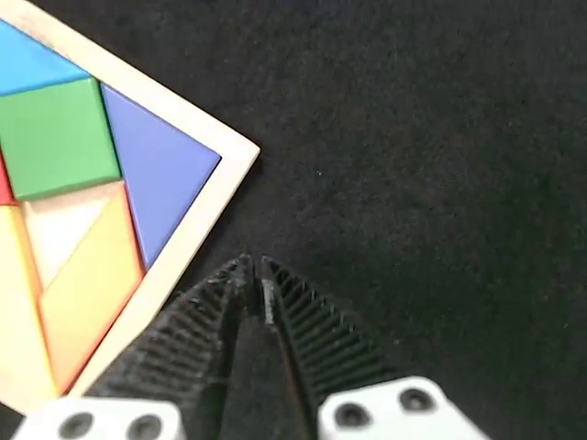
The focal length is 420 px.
In camera coordinates, the purple triangle at (157, 175) has a depth of 15 centimetres.
The real-world distance between pixel (408, 28) and the purple triangle at (157, 175) is approximately 11 centimetres.
Judging by eye, pixel (317, 213) is 16 centimetres from the camera.
The z-distance from the camera to pixel (528, 60) is 17 centimetres.
